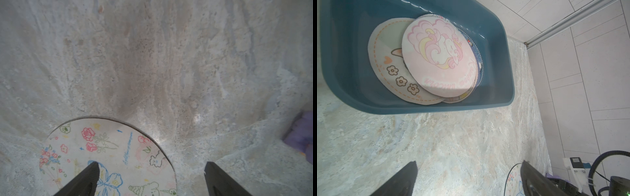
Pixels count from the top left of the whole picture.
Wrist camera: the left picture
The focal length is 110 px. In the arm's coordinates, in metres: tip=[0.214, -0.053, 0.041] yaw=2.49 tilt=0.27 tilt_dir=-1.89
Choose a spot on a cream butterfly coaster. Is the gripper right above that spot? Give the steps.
Cream butterfly coaster: pixel (110, 153)
Going straight down, the gripper lands at: (155, 143)
Error right in the image ≈ -0.055 m
Error up in the image ≈ -0.015 m
Image right, in the arm's axes = (cos(yaw), sin(yaw)) = (cos(2.49), sin(2.49)) = (-0.795, 0.606)
Image up, in the arm's axes = (-sin(yaw), cos(yaw)) = (-0.606, -0.795)
Move = error right · image right + error up · image up = -0.055 · (-0.795, 0.606) + (-0.015) · (-0.606, -0.795) = (0.053, -0.021) m
New position = tip + move = (0.214, -0.053) + (0.053, -0.021) = (0.267, -0.074) m
Distance to move = √(0.053² + (-0.021)²) = 0.057 m
Lined up (within 0.02 m)? 0.057 ≥ 0.02, so no
